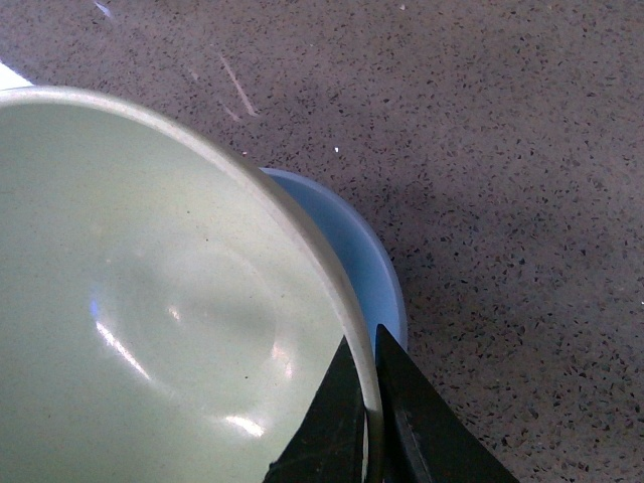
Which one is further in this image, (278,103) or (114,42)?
(114,42)

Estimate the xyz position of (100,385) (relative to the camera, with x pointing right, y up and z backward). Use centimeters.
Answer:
(-7.9, -4.9, -14.0)

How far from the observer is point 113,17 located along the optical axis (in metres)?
0.299

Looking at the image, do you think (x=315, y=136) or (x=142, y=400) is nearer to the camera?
(x=142, y=400)

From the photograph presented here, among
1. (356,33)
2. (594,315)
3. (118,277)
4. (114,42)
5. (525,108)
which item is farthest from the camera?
(114,42)

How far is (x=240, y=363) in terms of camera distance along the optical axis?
13.4cm

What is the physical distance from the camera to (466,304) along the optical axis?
185 mm

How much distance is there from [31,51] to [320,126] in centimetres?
25.6

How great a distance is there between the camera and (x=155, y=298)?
13.8 centimetres

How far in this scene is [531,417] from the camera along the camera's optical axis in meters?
0.168

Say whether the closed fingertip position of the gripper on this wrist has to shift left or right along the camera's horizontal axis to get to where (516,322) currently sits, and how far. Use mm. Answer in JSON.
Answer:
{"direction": "right", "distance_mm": 79}

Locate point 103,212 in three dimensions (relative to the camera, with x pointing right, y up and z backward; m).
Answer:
(-0.069, 0.011, -0.125)

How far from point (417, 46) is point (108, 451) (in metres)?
0.243

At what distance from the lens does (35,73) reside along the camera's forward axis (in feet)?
0.998

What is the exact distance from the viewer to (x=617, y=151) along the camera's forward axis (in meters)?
0.186

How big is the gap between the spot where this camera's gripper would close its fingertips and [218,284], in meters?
0.053

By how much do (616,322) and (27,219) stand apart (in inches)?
8.85

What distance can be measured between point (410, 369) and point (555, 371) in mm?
124

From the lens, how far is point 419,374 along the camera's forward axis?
0.081 m

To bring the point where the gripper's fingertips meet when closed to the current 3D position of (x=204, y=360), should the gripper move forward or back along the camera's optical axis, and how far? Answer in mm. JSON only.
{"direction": "forward", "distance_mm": 37}

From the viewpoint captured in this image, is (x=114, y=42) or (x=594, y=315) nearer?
(x=594, y=315)

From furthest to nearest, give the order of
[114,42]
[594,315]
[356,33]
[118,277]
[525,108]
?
[114,42], [356,33], [525,108], [594,315], [118,277]

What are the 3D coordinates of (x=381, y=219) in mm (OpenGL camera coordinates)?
(30, 14, -206)

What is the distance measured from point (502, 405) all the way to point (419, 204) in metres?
0.099

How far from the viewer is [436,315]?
187 millimetres

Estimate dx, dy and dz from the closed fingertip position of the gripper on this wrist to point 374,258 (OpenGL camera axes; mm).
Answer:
(11, 18, -44)

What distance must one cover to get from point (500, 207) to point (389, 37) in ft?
0.398
